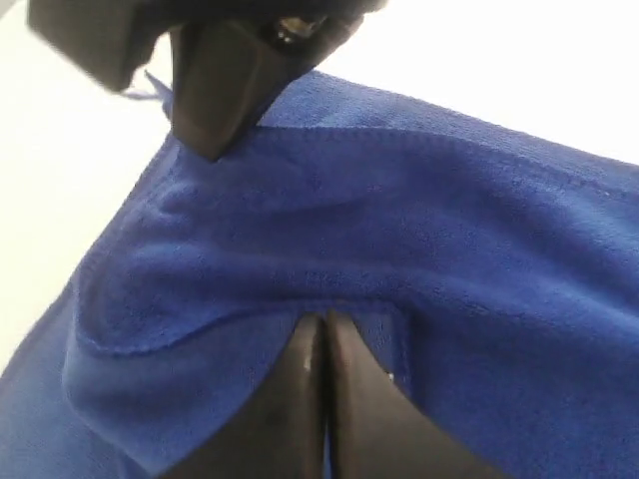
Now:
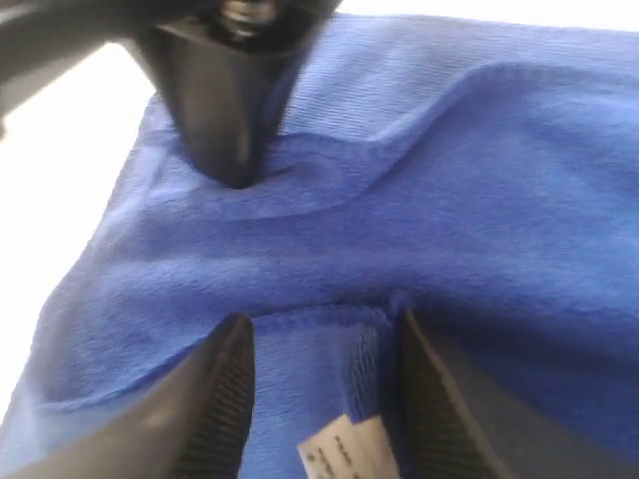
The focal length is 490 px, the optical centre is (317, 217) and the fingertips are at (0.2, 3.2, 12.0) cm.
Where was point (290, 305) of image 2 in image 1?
[302, 294]
